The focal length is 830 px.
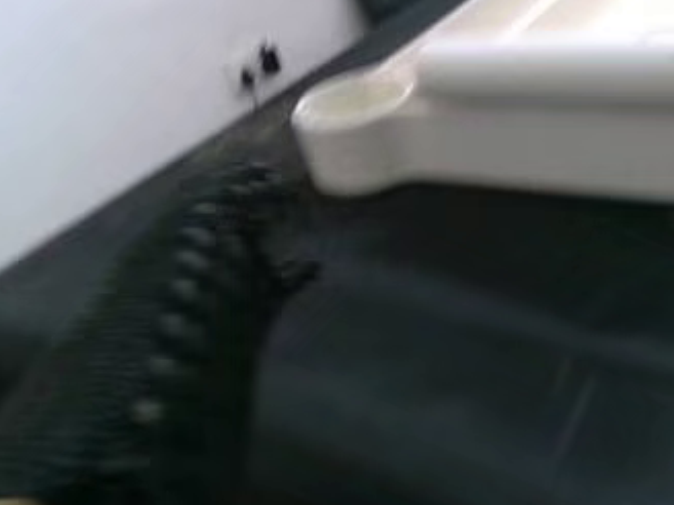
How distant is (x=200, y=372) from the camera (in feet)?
0.245

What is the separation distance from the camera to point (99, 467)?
7.2 centimetres

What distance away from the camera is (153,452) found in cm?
7.3

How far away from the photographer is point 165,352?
0.240 feet

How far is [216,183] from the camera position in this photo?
8.9 cm

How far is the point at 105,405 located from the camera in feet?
0.236

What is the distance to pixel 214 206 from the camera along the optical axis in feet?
0.282
